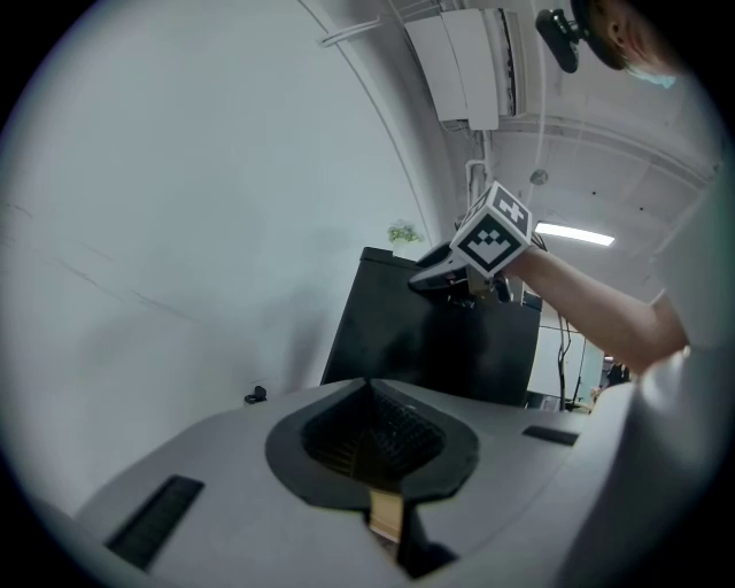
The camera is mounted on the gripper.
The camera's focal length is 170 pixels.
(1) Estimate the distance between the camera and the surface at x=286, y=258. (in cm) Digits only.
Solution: 48.0
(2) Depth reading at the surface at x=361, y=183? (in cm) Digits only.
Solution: 69.3
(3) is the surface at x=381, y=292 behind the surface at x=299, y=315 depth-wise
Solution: no
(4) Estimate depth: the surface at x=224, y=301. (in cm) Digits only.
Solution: 35.2
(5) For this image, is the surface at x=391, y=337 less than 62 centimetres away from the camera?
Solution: yes
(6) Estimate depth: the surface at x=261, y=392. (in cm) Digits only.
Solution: 42.8
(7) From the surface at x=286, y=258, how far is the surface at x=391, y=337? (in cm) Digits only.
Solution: 37.9
